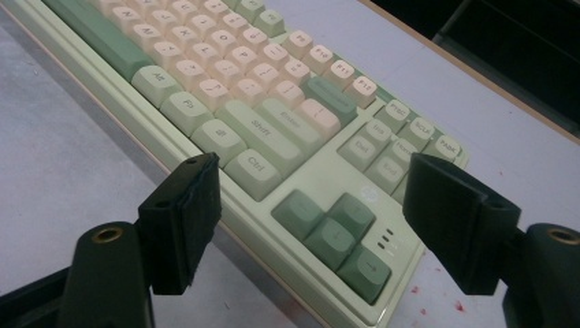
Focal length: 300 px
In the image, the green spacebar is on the left.
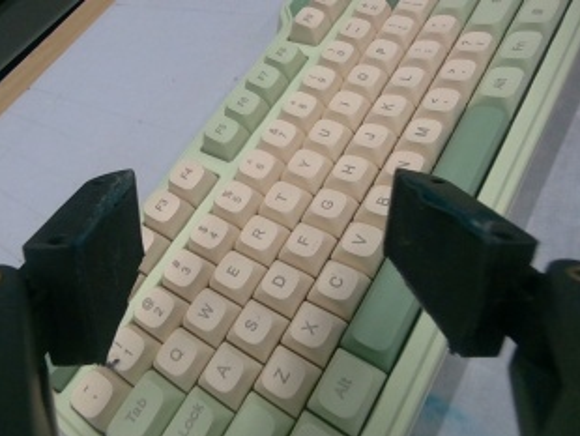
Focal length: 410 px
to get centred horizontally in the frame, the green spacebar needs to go left.
